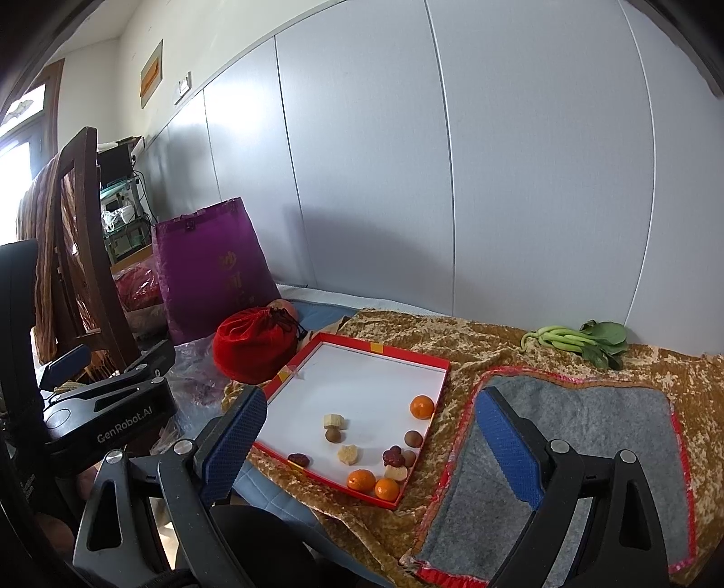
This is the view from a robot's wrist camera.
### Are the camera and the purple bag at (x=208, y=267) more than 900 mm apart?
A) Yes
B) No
B) No

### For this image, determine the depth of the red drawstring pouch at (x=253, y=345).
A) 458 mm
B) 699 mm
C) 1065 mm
A) 458 mm

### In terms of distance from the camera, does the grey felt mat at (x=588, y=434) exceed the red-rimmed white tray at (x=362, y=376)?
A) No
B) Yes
A) No

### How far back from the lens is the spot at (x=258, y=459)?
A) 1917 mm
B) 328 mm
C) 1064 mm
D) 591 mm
B) 328 mm

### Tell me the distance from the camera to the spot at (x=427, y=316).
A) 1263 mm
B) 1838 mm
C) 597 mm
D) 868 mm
C) 597 mm

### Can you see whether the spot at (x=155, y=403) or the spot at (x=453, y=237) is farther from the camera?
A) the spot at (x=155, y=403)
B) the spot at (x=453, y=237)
B) the spot at (x=453, y=237)

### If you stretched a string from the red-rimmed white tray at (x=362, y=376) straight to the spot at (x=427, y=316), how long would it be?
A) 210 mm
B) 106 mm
A) 210 mm

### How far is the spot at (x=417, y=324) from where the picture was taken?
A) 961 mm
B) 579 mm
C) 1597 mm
B) 579 mm

